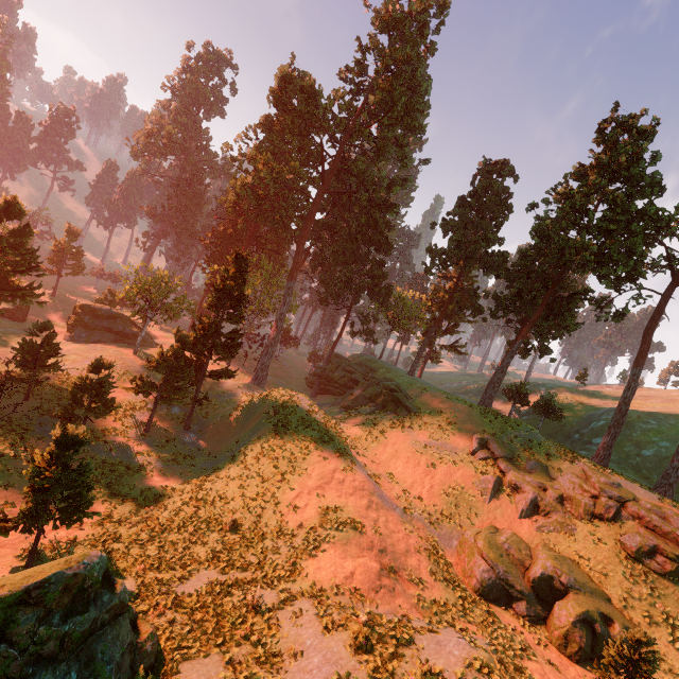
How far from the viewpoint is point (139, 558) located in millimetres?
14914

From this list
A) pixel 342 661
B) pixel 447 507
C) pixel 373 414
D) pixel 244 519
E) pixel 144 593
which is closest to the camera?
pixel 342 661

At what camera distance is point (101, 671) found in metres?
7.76

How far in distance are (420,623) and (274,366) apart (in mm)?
48229

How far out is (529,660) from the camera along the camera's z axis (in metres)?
14.6

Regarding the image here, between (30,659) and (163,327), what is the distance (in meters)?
60.9

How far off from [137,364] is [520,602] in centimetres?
3752

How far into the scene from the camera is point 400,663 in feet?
34.4

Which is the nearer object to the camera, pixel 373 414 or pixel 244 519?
pixel 244 519

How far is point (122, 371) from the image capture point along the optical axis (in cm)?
3369

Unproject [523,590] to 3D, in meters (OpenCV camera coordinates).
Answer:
(9.58, 13.06, 17.67)

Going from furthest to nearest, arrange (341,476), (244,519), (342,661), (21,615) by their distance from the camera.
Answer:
(341,476) > (244,519) > (342,661) > (21,615)

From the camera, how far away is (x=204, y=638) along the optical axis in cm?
1069

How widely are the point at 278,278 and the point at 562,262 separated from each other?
35.8 metres

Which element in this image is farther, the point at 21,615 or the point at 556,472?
the point at 556,472

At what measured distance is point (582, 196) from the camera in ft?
101

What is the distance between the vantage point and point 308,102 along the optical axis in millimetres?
37719

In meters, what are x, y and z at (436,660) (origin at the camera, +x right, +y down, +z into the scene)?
(3.10, 10.26, 10.85)

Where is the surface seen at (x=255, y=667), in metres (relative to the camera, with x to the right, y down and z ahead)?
(-2.47, 9.61, 9.94)

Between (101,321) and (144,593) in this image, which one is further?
(101,321)

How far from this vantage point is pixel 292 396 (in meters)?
29.8

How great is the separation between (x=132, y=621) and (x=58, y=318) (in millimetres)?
49462

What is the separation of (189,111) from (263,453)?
239ft
